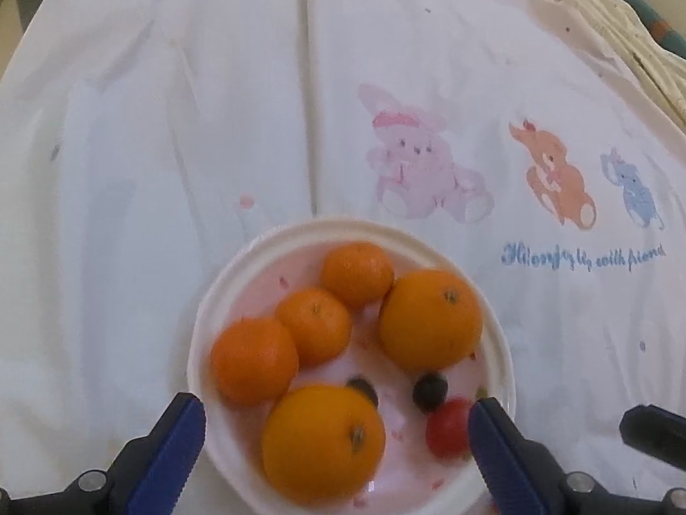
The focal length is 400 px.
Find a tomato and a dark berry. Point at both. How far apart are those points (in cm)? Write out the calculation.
Tomato: at (448, 424), depth ≈ 21.2 cm
Dark berry: at (430, 389), depth ≈ 22.7 cm
Gap in the image plane ≈ 1.9 cm
Depth gap = 22.7 − 21.2 = 1.5 cm
Distance = √(gap in the image plane² + depth gap²) = √(1.9² + 1.5²) = 2.4 cm
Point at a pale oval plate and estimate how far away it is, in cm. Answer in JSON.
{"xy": [416, 494], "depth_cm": 20.6}
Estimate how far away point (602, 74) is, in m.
0.556
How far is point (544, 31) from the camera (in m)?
0.555
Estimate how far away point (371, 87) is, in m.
0.343
